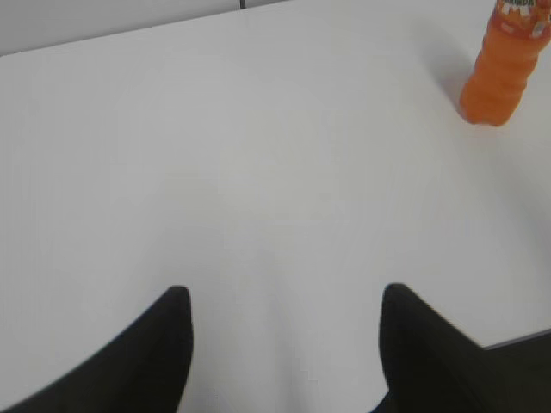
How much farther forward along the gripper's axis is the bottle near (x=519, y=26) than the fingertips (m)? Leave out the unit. 0.288
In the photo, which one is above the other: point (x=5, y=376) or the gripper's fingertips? the gripper's fingertips
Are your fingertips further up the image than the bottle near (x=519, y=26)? no
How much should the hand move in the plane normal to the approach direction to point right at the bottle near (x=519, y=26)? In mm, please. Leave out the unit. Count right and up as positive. 201, 77
